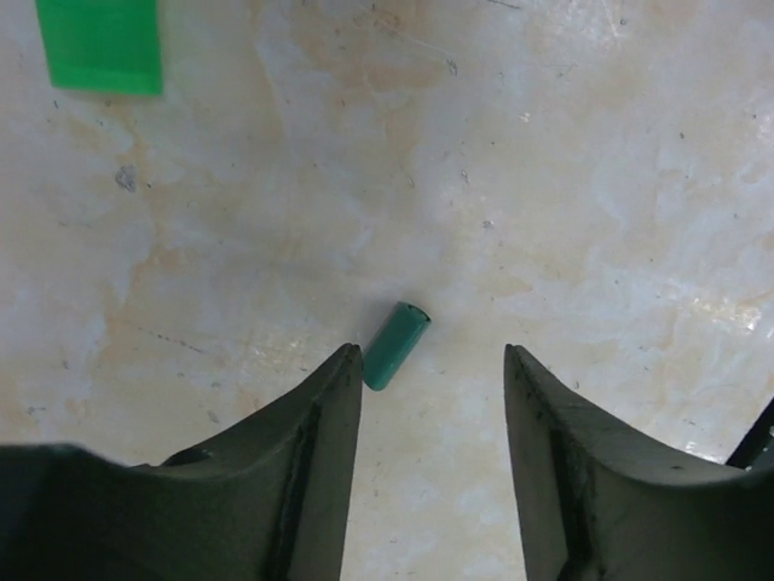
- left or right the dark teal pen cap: left
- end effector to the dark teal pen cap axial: 0.8 inches
